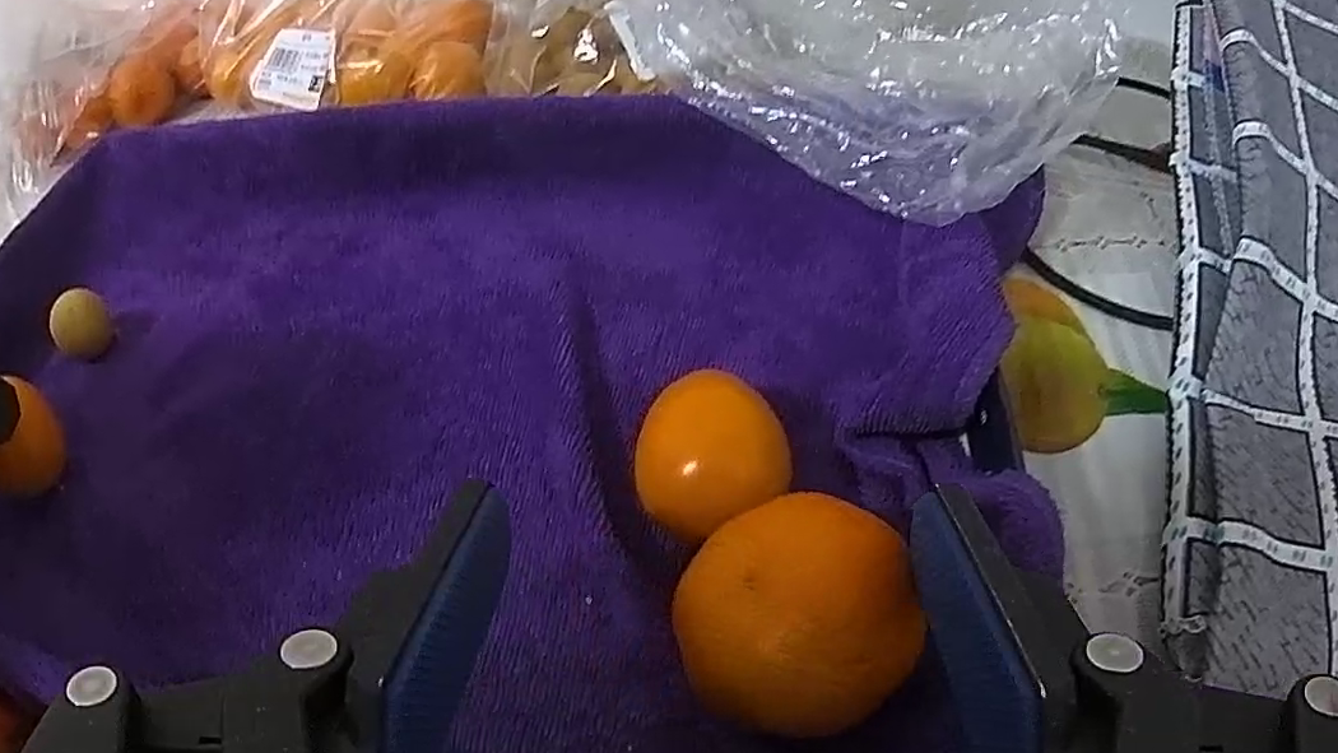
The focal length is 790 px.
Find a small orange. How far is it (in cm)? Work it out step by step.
Pixel: (712, 460)
Edges: (638, 490), (773, 411)
Span in pixels = √((773 − 638)² + (490 − 411)²) = 156 px
True span ≈ 3.1 cm
Distance = focal length × true span / span in pixels = 790 × 3.1 / 156 = 15.7 cm
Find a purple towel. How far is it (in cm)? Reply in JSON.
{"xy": [374, 310], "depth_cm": 21.7}
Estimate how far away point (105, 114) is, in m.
0.318
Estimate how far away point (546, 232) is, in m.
0.239
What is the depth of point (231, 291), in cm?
22.8
